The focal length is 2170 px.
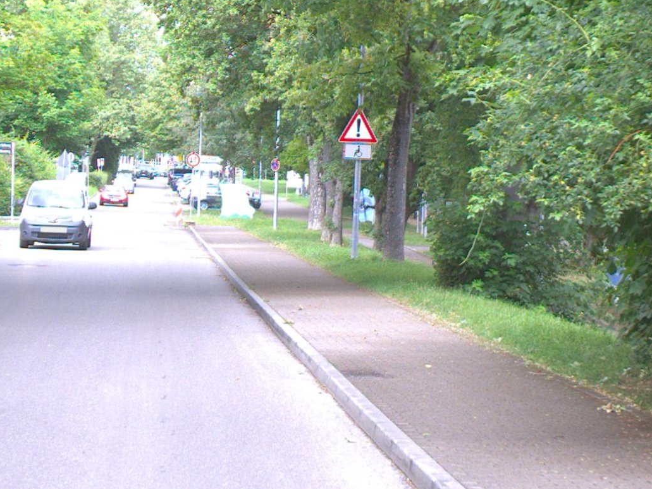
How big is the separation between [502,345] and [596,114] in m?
9.92

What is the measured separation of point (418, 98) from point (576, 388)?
83.4ft

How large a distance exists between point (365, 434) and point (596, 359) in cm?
501

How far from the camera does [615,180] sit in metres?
11.9

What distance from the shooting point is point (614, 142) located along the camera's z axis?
470 inches

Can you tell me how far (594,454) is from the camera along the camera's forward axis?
43.3 feet

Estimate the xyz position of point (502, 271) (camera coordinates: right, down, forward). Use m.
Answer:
(2.82, 0.43, 34.83)

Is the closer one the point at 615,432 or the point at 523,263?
the point at 615,432

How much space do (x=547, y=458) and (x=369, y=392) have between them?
14.2 feet

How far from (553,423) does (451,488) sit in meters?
3.67

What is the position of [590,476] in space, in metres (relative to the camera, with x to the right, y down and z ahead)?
(1.47, 1.28, 12.12)

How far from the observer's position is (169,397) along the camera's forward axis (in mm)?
17596

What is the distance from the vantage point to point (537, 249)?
34.4 m

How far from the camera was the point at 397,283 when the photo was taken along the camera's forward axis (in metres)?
34.7

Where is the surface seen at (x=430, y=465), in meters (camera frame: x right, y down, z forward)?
(0.60, 1.25, 12.40)

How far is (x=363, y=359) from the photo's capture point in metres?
20.3

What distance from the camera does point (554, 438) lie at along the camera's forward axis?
1399 centimetres

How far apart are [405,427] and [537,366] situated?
5.66m

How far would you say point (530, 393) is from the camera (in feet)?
55.8
